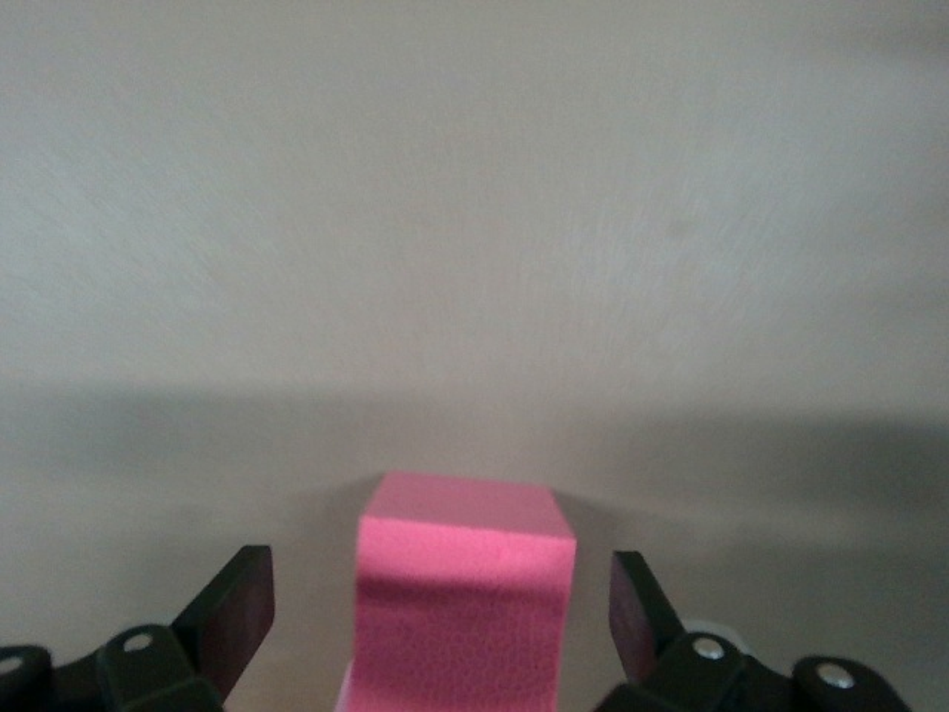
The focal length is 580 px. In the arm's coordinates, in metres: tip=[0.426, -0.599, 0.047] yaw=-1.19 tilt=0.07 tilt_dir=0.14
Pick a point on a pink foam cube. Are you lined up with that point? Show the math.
Pink foam cube: at (463, 559)
Going straight down, the gripper lands at: (443, 579)
Gap right in the image ≈ 0.006 m
Gap up in the image ≈ 0.010 m
Image right, in the arm's axes = (cos(yaw), sin(yaw)) = (cos(-1.19), sin(-1.19)) = (0.372, -0.928)
Image up, in the arm's axes = (-sin(yaw), cos(yaw)) = (0.928, 0.372)
Move = gap right × image right + gap up × image up = 0.006 × (0.372, -0.928) + 0.010 × (0.928, 0.372) = (0.012, -0.002) m
New position = tip + move = (0.426, -0.599) + (0.012, -0.002) = (0.438, -0.601) m
Length of the move = √(0.012² + (-0.002)²) = 0.012 m
Lined up (within 0.02 m)? 0.012 < 0.02, so yes
